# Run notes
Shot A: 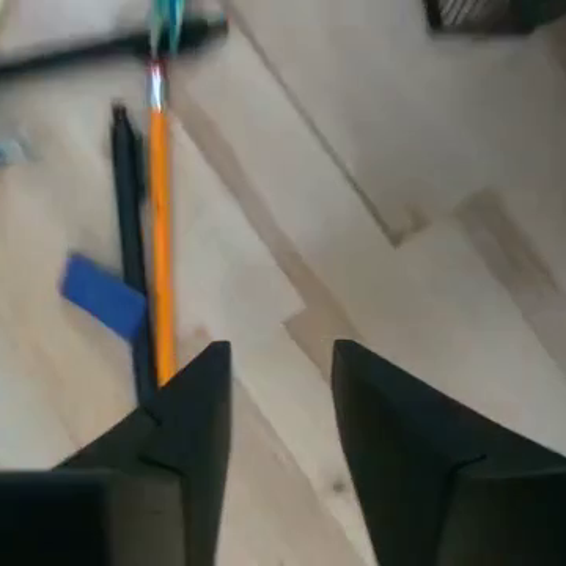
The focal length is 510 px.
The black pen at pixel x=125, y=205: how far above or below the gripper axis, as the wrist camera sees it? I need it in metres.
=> 0.009 up
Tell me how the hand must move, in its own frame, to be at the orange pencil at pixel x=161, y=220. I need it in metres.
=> 0.047 to the left, 0.003 up, 0.124 forward
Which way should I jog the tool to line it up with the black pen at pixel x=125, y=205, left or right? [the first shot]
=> left
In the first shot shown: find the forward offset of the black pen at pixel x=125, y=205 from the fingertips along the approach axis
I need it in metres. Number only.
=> 0.127
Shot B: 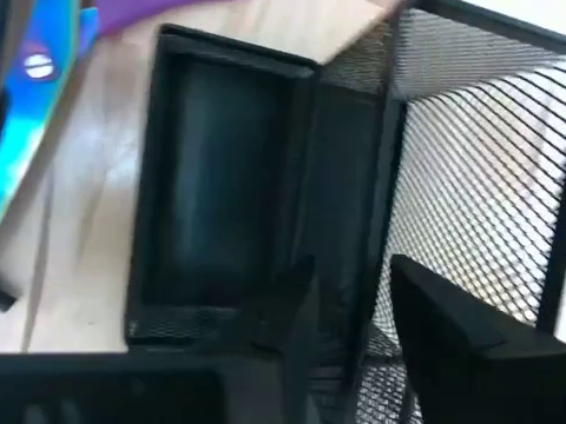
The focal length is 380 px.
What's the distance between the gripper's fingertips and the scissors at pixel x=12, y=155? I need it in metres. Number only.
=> 0.122
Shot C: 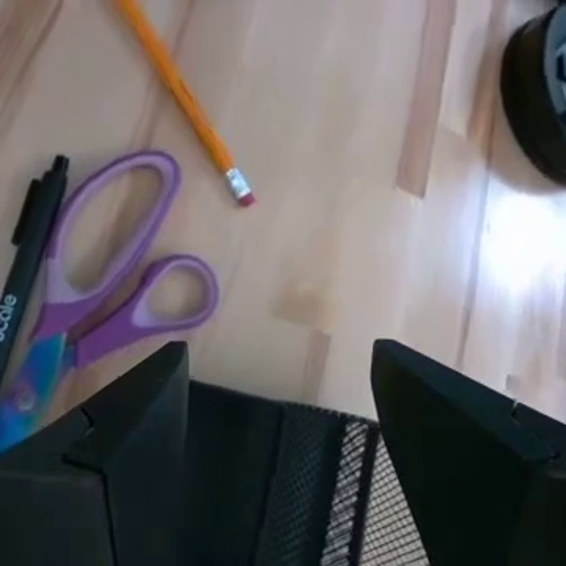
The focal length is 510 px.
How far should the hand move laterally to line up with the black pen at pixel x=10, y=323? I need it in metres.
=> 0.101 to the left
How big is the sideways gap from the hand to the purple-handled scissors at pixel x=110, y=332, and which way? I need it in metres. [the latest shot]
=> 0.068 to the left
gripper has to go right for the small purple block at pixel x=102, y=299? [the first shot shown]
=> no
